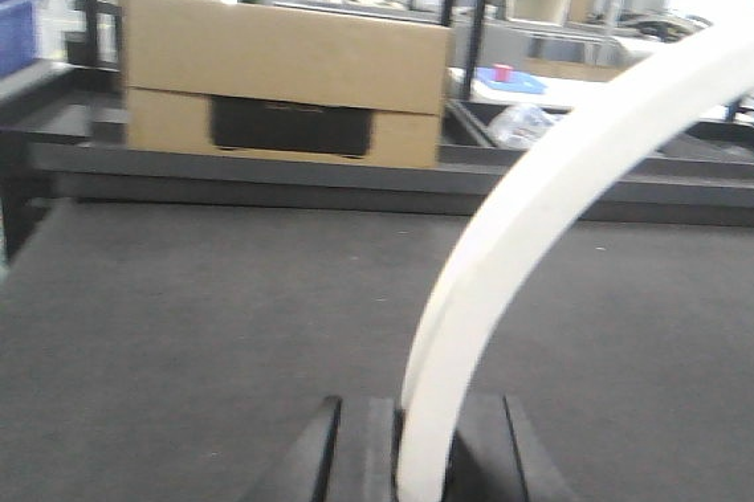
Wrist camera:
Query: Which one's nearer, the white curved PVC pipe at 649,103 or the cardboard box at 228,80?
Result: white curved PVC pipe
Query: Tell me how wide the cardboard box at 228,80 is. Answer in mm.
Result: 213
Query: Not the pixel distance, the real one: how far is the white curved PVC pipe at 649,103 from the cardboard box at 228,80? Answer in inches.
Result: 36.1
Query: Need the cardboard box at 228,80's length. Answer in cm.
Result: 44.7
